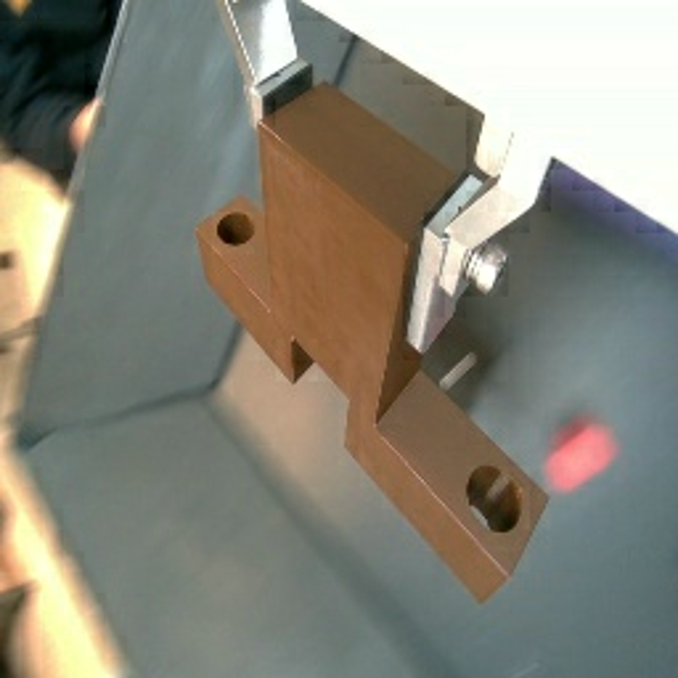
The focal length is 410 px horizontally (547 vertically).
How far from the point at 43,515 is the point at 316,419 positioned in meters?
0.32

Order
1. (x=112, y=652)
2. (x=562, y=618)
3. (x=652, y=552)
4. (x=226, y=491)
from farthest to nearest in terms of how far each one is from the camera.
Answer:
(x=226, y=491)
(x=112, y=652)
(x=562, y=618)
(x=652, y=552)

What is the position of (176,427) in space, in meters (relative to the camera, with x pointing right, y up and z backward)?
(-0.198, -0.085, -0.526)

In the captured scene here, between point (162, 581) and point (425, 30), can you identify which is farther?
point (162, 581)

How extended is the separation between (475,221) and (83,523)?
51.2cm

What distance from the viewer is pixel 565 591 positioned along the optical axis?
1.173 feet

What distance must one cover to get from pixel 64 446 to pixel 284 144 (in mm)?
514

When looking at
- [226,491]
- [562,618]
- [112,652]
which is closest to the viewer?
[562,618]

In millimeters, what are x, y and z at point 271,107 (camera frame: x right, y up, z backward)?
(-19, 55, -130)

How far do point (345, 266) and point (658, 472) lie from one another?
0.34 metres

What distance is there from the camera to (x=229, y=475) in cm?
49.9

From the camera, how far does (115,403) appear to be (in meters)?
0.52

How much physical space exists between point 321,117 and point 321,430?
0.36 metres

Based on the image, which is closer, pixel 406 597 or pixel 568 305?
pixel 568 305

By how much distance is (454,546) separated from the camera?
0.478 ft

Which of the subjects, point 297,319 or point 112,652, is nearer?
point 297,319

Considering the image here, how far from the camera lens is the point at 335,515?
18.14 inches

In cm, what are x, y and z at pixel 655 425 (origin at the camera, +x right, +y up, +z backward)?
(26.2, -5.2, -33.0)

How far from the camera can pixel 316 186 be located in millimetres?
120

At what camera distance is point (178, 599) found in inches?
16.96

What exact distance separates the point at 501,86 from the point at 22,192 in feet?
4.09

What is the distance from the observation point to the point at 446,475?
0.15m

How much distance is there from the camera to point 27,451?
1.631 ft
